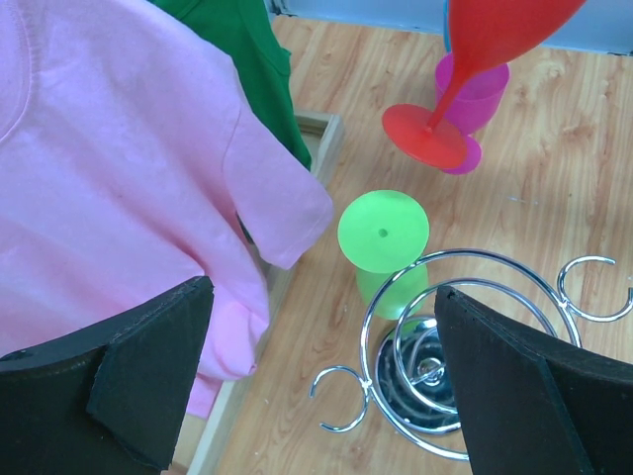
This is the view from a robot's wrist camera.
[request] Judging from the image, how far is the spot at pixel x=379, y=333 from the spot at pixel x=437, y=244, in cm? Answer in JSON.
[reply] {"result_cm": 15.3}
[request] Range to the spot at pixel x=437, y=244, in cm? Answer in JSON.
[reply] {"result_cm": 55.6}
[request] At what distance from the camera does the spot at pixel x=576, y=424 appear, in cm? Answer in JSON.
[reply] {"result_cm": 6.5}
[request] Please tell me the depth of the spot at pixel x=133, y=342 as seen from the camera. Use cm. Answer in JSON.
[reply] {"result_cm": 9.0}
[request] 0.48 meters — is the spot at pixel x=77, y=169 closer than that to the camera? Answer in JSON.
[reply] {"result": true}
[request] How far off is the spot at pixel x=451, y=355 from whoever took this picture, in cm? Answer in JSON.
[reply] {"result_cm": 12.9}
